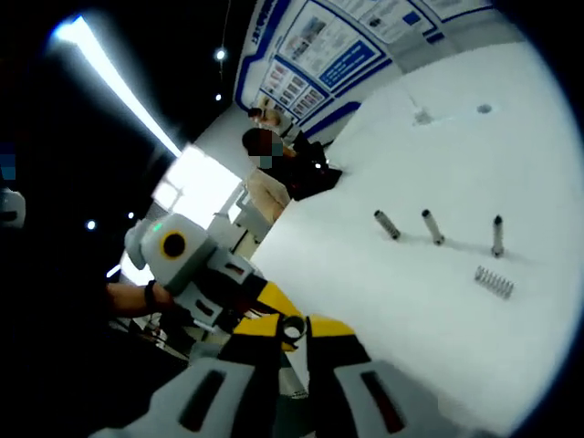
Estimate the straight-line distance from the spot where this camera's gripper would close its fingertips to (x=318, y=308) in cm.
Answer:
19.2

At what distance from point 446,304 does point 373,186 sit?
0.29 metres

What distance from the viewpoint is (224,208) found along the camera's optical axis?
4.22m

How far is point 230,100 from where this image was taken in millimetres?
3898

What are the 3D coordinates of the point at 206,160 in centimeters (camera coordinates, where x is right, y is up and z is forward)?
(-206.0, 153.3, 392.5)

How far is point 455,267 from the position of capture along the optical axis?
6.16 inches

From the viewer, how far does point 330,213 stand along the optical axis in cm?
46.4

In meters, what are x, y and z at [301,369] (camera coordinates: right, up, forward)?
(0.010, -0.221, 0.236)

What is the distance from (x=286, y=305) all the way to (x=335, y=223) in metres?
0.31

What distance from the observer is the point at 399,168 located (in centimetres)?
34.1

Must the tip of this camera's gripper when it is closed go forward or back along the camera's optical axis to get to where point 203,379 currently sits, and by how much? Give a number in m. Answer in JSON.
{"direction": "back", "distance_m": 0.080}

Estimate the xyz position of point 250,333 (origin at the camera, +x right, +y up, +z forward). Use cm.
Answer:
(-2.2, -5.3, 8.2)

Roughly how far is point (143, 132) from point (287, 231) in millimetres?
3470

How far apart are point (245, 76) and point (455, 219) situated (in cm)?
402.5

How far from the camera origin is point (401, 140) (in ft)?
1.25

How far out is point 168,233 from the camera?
143mm

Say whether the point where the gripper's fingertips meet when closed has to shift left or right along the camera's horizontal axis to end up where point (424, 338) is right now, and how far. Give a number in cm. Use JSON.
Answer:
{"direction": "right", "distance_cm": 13.3}

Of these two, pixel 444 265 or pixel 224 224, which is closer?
pixel 444 265

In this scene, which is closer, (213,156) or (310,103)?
(310,103)

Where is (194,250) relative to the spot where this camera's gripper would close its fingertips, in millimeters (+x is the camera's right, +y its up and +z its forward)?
(-101, 38, 41)

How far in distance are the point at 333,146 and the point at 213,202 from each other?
154.52 inches

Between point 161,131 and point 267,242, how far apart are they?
2844 millimetres

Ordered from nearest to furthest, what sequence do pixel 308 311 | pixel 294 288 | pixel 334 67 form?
pixel 308 311
pixel 294 288
pixel 334 67

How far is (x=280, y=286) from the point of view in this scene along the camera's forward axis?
0.44m

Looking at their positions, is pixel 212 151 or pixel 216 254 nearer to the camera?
pixel 216 254

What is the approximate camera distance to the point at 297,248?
492mm

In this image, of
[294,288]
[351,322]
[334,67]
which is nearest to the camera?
[351,322]
